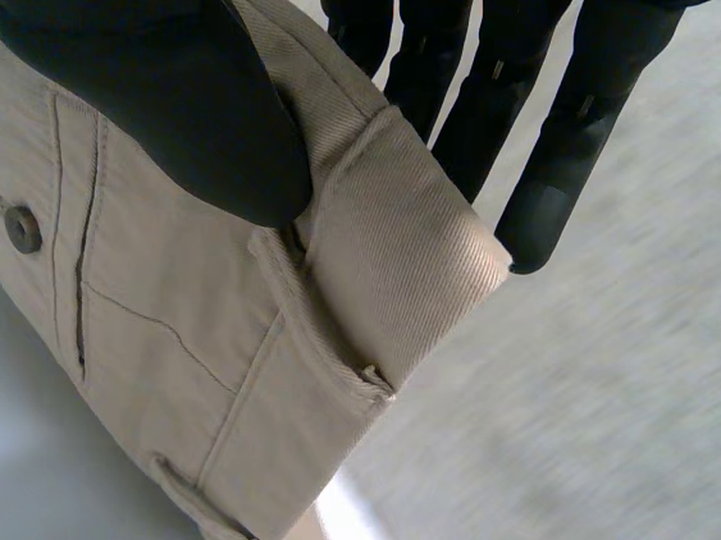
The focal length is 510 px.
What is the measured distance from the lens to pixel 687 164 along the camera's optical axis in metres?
0.50

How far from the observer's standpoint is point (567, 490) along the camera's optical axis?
1.636 ft

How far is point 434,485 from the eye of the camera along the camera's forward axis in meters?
0.53

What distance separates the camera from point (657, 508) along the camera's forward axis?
48.0 centimetres

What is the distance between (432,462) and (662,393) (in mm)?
238

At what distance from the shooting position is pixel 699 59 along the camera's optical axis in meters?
0.51

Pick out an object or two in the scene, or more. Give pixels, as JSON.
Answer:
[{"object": "buttoned pocket", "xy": [21, 228]}, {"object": "trousers", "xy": [219, 339]}]

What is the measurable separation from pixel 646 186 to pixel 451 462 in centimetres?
34.9

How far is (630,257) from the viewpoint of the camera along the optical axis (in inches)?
19.96

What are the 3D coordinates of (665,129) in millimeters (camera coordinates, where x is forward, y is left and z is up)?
(512, -316, 146)

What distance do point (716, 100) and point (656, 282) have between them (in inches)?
7.83

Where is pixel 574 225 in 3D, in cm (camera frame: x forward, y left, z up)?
(52.2, -22.4, 4.6)

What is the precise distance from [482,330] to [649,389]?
0.17 meters

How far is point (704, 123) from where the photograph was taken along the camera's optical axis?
1.653ft

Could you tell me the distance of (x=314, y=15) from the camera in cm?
61.8
